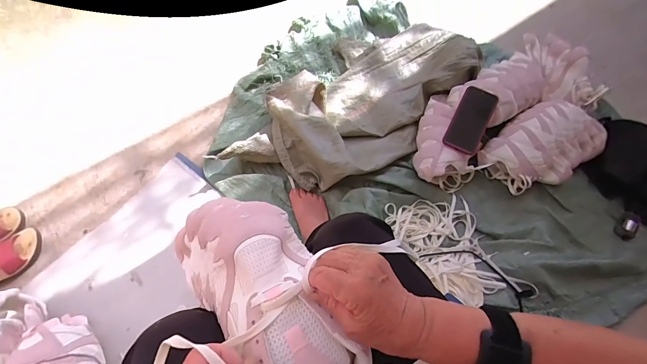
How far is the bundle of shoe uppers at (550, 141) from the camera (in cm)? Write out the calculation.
Edges: (491, 178), (582, 108)
Real size ≈ 32.7 cm
Size in pixels = sqrt((582 - 491)^2 + (178 - 108)^2) = 115 px
Focal length ≈ 320 px
Depth = focal length * real size / size in pixels = 320 * 32.7 / 115 = 91.0 cm
